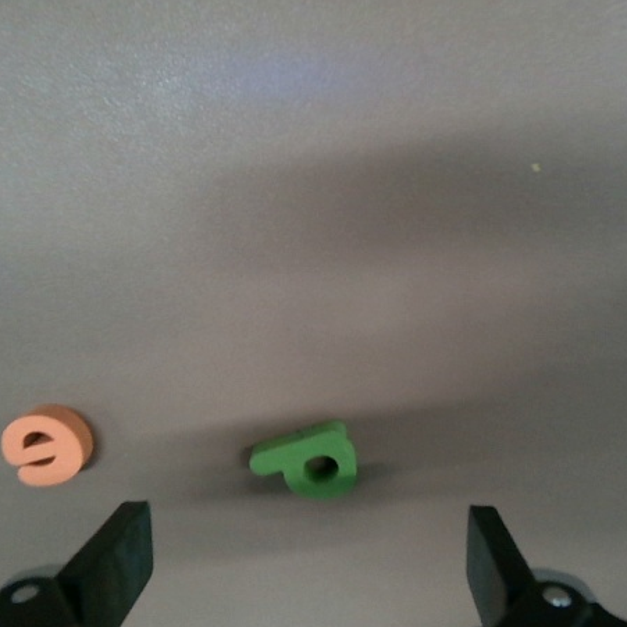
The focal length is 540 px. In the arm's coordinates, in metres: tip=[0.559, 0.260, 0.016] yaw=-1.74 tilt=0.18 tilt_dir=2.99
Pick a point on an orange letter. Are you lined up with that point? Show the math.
Orange letter: at (47, 441)
Going straight down, the gripper lands at: (316, 488)
Error right in the picture ~ -0.085 m
Error up in the picture ~ 0.019 m
Picture right, in the arm's axes = (cos(yaw), sin(yaw)) = (cos(-1.74), sin(-1.74)) = (-0.168, -0.986)
Picture up, in the arm's axes = (-sin(yaw), cos(yaw)) = (0.986, -0.168)
Move = error right * picture right + error up * picture up = -0.085 * (-0.168, -0.986) + 0.019 * (0.986, -0.168) = (0.033, 0.081) m
Target = tip + move = (0.559, 0.260) + (0.033, 0.081) = (0.592, 0.341) m
Distance to move = sqrt(0.033**2 + 0.081**2) = 0.087 m
Lined up (within 0.02 m)? 0.087 >= 0.02, so no
